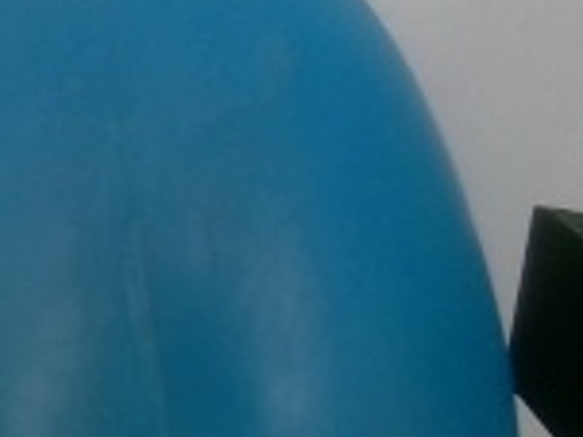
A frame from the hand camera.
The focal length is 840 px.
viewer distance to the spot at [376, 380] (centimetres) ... 7
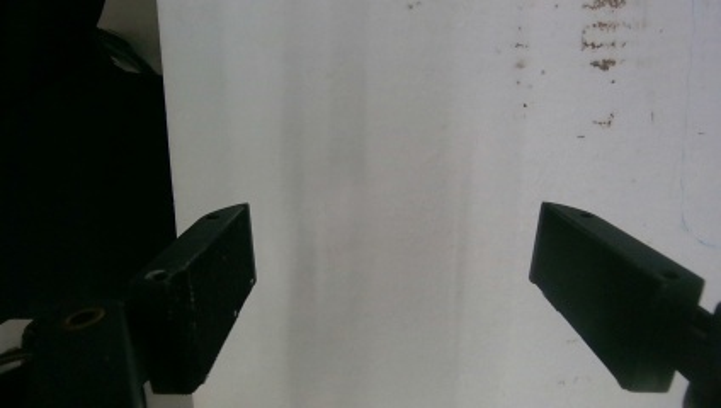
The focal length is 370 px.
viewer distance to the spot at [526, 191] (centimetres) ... 21
